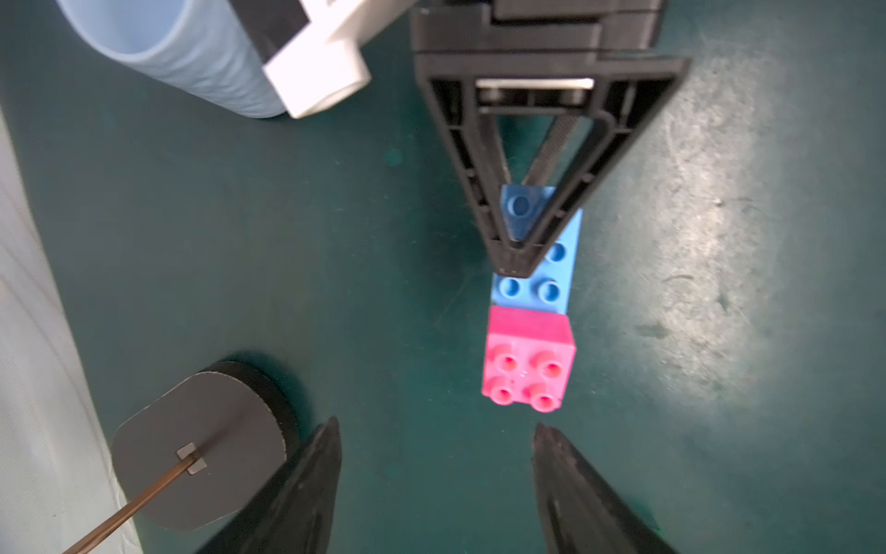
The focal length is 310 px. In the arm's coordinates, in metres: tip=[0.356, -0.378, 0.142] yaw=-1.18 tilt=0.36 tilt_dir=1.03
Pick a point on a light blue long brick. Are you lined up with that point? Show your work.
Light blue long brick: pixel (531, 287)
Spot straight below the gripper: (479, 311)
Offset right in the image ~ 0.028 m
Offset up in the image ~ 0.037 m
Image right, in the arm's axes = (cos(yaw), sin(yaw)) = (cos(-1.18), sin(-1.18)) = (0.381, -0.925)
Image up, in the arm's axes = (-sin(yaw), cos(yaw)) = (0.925, 0.381)
Move = offset right * image right + offset up * image up = 0.028 * (0.381, -0.925) + 0.037 * (0.925, 0.381) = (0.045, -0.012) m
Goal = tip + move = (0.356, -0.378) + (0.045, -0.012) = (0.401, -0.390) m
Length of the move = sqrt(0.045**2 + (-0.012)**2) = 0.047 m
Lined up (within 0.02 m)? 0.047 >= 0.02, so no
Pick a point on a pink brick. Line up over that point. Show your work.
Pink brick: pixel (527, 370)
Spot straight below the gripper: (479, 311)
Offset right in the image ~ 0.027 m
Offset up in the image ~ 0.010 m, after correcting for the viewing angle (in raw pixels, the point is below the landing spot)
Image right, in the arm's axes = (cos(yaw), sin(yaw)) = (cos(-1.18), sin(-1.18)) = (0.381, -0.925)
Image up, in the arm's axes = (-sin(yaw), cos(yaw)) = (0.925, 0.381)
Move = offset right * image right + offset up * image up = 0.027 * (0.381, -0.925) + 0.010 * (0.925, 0.381) = (0.020, -0.021) m
Goal = tip + move = (0.356, -0.378) + (0.020, -0.021) = (0.376, -0.399) m
Length of the move = sqrt(0.020**2 + (-0.021)**2) = 0.029 m
Lined up before the move (within 0.02 m)? 0.029 >= 0.02, so no
